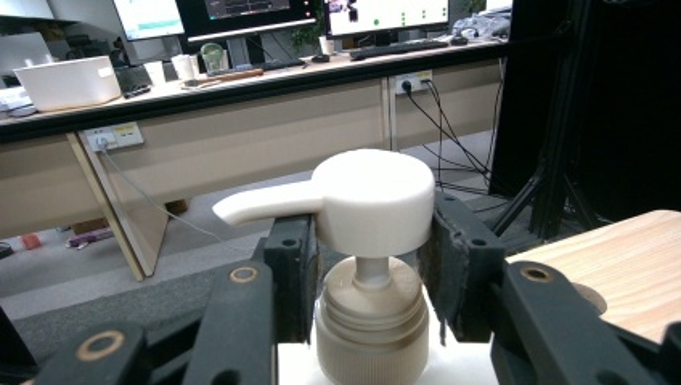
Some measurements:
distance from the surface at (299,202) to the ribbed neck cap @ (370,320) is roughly 0.1 feet
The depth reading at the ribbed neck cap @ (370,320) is 0.3 feet.
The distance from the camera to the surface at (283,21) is 5.4 feet.
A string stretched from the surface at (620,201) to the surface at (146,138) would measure 5.6 feet.
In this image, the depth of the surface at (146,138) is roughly 4.2 feet.
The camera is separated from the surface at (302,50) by 6.4 feet.
